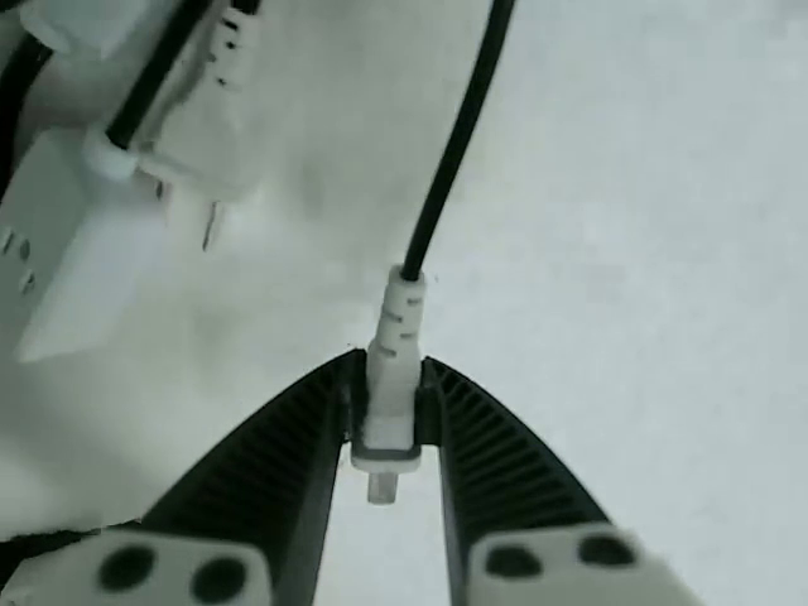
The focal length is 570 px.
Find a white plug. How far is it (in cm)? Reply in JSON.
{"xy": [82, 224], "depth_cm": 11.8}
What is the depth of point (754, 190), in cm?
13.0
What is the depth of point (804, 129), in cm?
12.2
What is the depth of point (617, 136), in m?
0.13
